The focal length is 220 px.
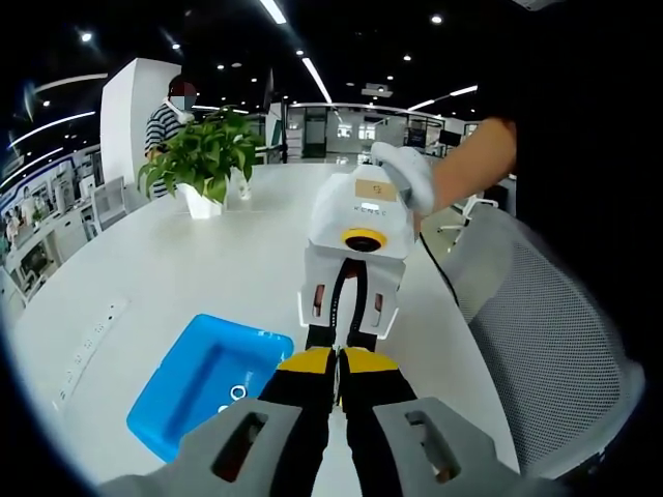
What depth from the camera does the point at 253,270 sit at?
37.7 centimetres

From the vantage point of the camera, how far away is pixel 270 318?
28.1 centimetres

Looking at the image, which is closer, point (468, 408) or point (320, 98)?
point (468, 408)

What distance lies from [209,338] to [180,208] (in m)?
0.72

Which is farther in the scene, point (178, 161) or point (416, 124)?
point (416, 124)

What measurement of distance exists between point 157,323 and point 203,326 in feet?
0.40

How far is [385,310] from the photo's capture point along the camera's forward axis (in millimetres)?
168

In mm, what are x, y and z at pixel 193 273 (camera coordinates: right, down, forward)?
(-273, 48, 353)

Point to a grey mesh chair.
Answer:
[559, 343]

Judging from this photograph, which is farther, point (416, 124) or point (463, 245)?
point (416, 124)

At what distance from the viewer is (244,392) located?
0.576ft

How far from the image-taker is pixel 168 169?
0.44 metres

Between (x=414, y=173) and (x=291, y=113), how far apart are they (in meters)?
6.43

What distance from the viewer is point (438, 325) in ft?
0.89

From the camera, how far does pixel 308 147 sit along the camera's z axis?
5.68 m

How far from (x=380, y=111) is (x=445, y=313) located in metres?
6.20

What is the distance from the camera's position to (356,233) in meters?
0.13

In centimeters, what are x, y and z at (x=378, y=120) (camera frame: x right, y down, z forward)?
(118.3, -351.0, 517.9)
